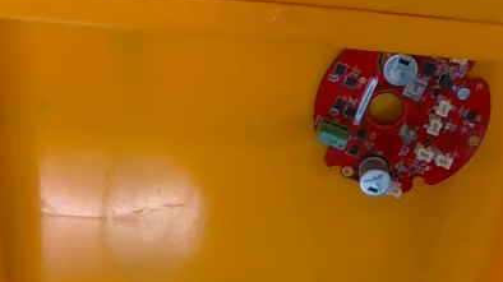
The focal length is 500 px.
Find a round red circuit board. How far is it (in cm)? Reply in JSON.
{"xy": [439, 119], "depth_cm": 26.2}
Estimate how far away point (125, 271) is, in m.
0.31
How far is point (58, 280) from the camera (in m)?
0.31
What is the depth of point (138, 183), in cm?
28.6
